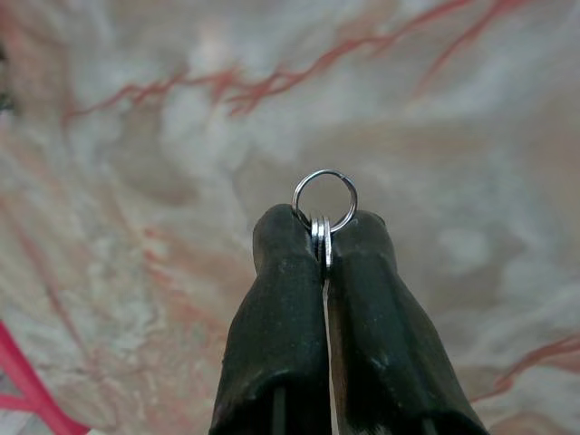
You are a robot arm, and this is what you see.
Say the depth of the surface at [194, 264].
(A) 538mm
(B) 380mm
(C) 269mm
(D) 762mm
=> (C) 269mm
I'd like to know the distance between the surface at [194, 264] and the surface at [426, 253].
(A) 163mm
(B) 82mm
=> (A) 163mm
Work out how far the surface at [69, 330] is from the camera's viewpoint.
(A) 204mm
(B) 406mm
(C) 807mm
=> (B) 406mm
